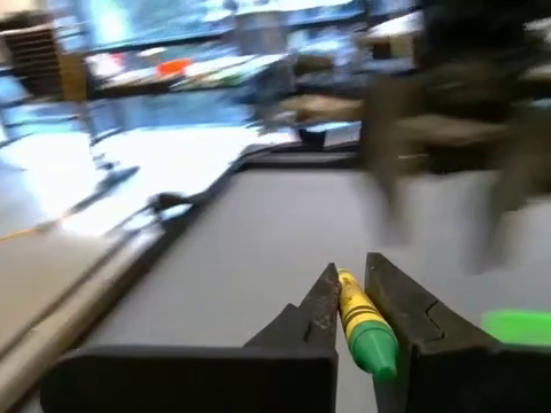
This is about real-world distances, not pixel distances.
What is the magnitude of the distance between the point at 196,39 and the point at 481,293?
3.376 meters

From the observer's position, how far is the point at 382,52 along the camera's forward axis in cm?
89.5

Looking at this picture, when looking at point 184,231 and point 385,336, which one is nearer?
point 385,336

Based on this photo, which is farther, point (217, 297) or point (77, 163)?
point (77, 163)

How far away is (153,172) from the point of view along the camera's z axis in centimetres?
304.7

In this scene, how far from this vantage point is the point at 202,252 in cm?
46.0

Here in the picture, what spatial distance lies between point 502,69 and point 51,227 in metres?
2.757

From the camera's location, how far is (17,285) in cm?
196.2

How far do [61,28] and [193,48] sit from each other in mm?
1504

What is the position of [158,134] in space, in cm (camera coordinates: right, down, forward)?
(-112.2, -69.5, 368.5)

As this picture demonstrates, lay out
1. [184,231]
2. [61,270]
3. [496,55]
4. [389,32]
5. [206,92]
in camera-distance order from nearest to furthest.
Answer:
[496,55], [184,231], [389,32], [206,92], [61,270]

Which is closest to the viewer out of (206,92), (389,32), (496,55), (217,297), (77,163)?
(496,55)

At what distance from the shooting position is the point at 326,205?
50.9cm

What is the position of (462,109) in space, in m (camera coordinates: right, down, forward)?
(0.095, -0.049, 0.183)

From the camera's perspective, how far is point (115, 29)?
3.326 metres

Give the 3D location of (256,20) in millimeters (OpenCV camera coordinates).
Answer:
(-150, -1524, 3053)

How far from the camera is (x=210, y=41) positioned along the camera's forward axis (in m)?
3.206

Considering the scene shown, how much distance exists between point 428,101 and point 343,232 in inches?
10.88

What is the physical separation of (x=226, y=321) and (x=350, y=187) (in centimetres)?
28.2

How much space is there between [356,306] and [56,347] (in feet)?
1.141

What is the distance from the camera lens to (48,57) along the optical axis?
195.3 cm

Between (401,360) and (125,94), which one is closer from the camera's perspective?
(401,360)

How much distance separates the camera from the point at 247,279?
0.403 meters
